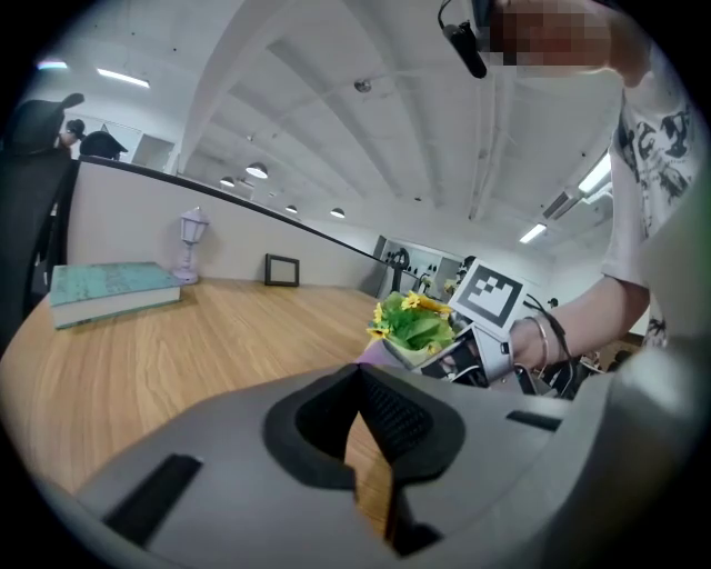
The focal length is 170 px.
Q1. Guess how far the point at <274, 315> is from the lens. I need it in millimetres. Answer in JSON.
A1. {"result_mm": 366}

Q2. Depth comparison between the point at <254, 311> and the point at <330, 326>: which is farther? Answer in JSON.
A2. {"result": "point at <330, 326>"}

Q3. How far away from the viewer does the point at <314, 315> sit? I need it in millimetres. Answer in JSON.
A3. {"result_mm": 451}

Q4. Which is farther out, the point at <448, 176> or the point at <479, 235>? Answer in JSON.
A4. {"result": "point at <479, 235>"}

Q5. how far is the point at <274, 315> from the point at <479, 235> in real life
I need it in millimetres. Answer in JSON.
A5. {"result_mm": 5493}

